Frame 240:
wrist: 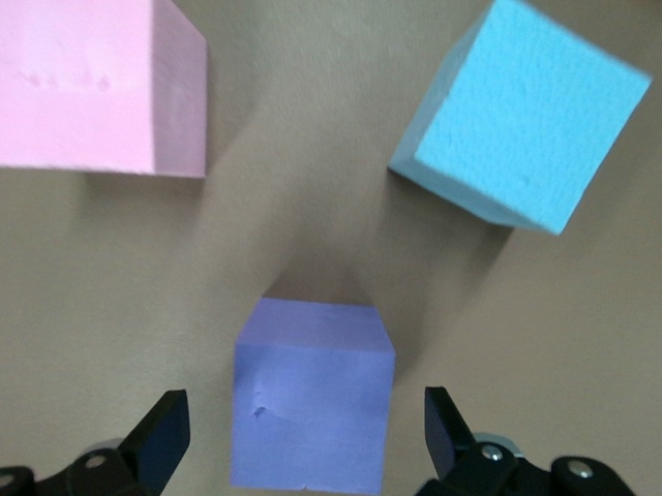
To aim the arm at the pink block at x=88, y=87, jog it 71 millimeters to the left and 117 millimeters up.
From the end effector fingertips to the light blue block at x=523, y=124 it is 129 millimeters.
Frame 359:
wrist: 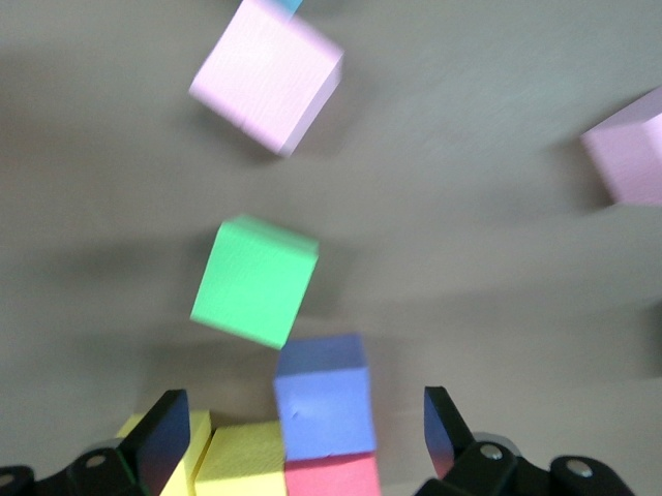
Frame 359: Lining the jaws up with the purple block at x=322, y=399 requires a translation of 5 millimeters to the right and 45 millimeters down.
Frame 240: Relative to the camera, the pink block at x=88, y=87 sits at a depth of 132 millimeters.
